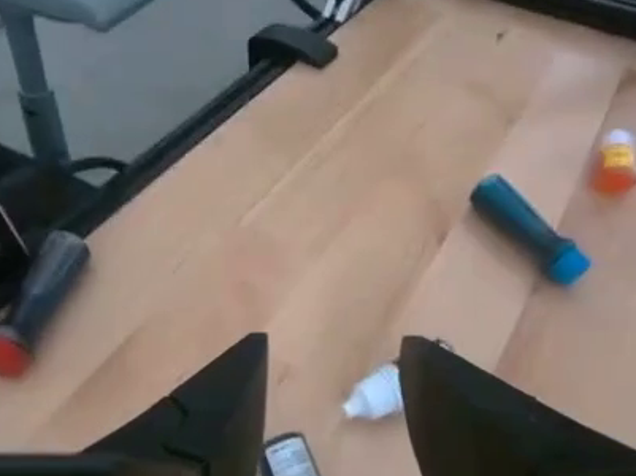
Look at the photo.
If this photo were flipped top-to-bottom, would the dark red-tipped marker at [30, 300] be to the left or right of the small orange-capped vial at [614, 161]?
Answer:
left
After a left-right mirror of this image, would the small orange-capped vial at [614, 161] sit in the right or left half?
Answer:
left
